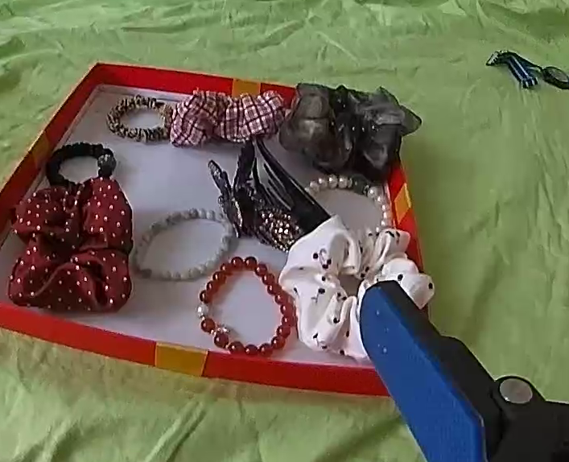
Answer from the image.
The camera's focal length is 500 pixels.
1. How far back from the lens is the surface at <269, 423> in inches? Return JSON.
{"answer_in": 9.2}
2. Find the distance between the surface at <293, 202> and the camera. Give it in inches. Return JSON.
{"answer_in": 11.7}
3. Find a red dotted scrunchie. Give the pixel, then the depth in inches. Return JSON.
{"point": [72, 243], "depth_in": 10.3}
